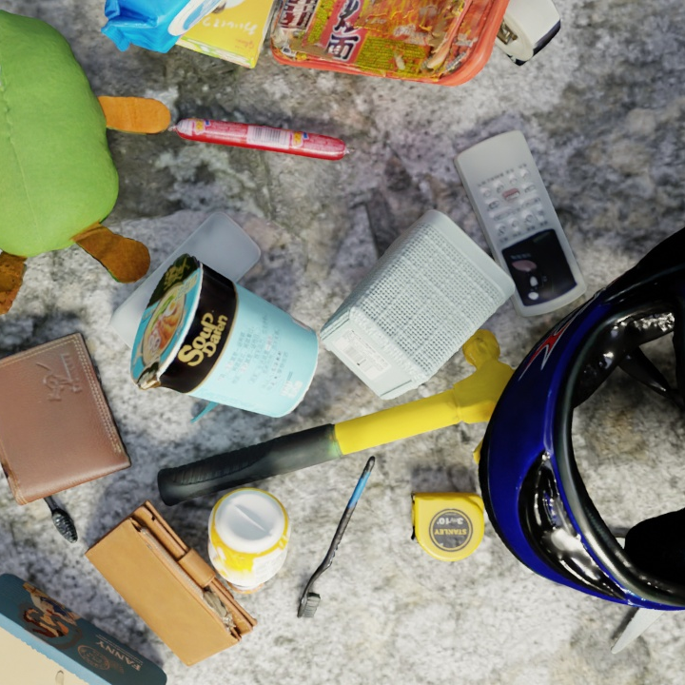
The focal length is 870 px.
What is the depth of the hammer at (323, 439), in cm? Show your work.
Edge pixels: (163, 502), (500, 354)
Real size across the view ≈ 29.5 cm
Size in pixels = √((500 - 163)² + (502 - 354)²) = 368 px
Distance = focal length × real size / size in pixels = 870 × 29.5 / 368 = 69.7 cm
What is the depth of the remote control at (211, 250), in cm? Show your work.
Edge pixels: (125, 342), (244, 230)
Real size across the view ≈ 13.6 cm
Size in pixels = √((244 - 125)² + (342 - 230)²) = 163 px
Distance = focal length × real size / size in pixels = 870 × 13.6 / 163 = 72.6 cm
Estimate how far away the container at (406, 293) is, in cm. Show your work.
Edge pixels: (476, 243), (351, 372)
Real size across the view ≈ 13.7 cm
Size in pixels = √((476 - 351)² + (372 - 243)²) = 180 px
Distance = focal length × real size / size in pixels = 870 × 13.7 / 180 = 66.2 cm
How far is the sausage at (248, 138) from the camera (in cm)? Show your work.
Edge pixels: (172, 126), (348, 151)
Real size across the view ≈ 14.7 cm
Size in pixels = √((348 - 172)² + (151 - 126)²) = 178 px
Distance = focal length × real size / size in pixels = 870 × 14.7 / 178 = 71.8 cm
